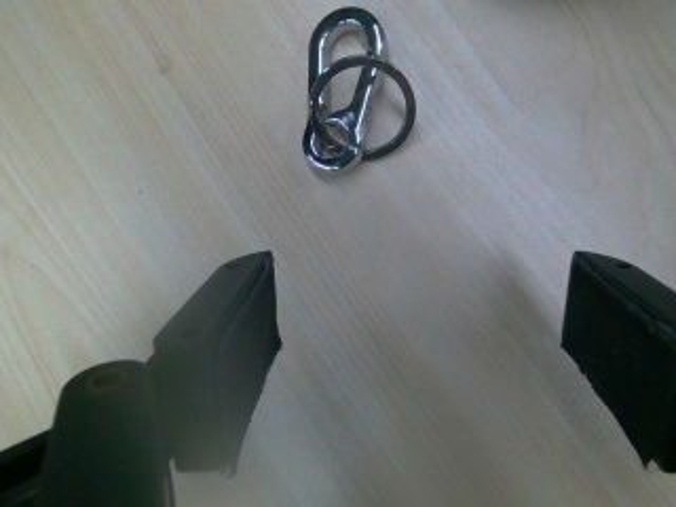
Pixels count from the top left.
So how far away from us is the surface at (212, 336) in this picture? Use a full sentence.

The distance between the lens and the surface at (212, 336) is 7.1 cm.

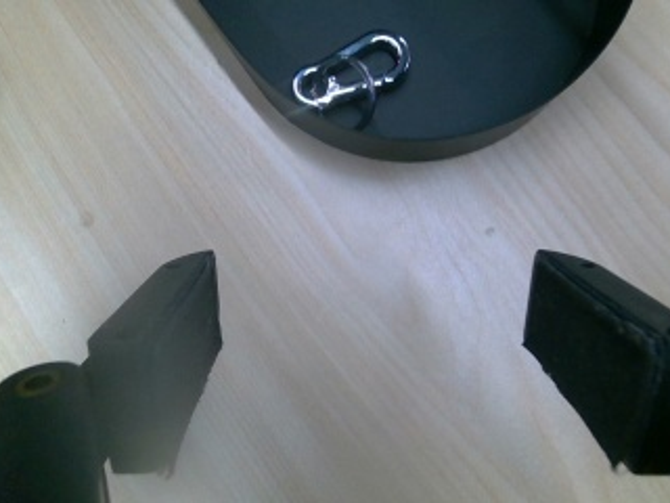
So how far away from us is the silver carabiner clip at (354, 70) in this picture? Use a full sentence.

The distance between the lens and the silver carabiner clip at (354, 70) is 18.4 cm.

